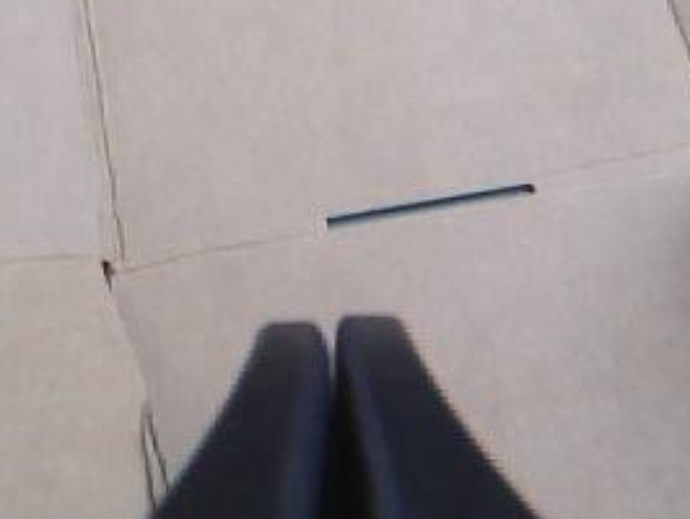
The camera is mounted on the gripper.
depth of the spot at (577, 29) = 15.1 inches
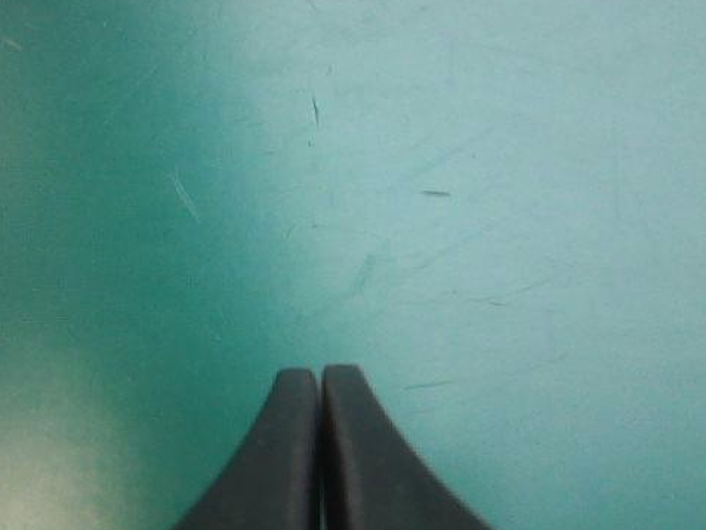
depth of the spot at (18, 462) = 9.2 inches
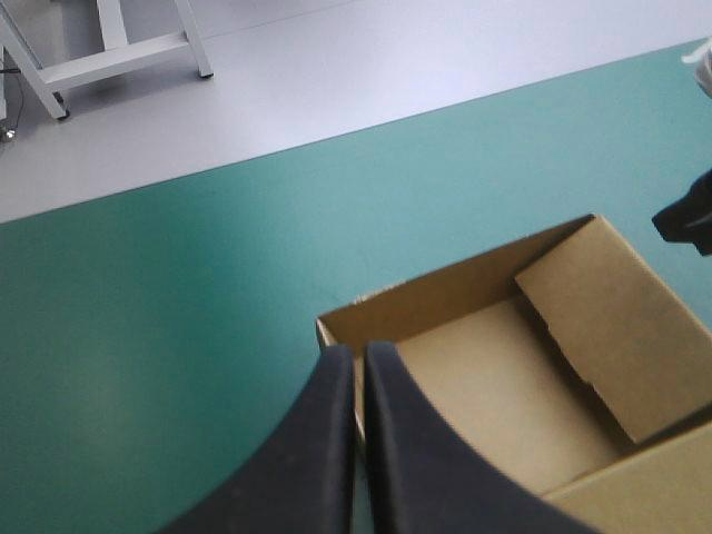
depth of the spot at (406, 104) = 70.2 inches
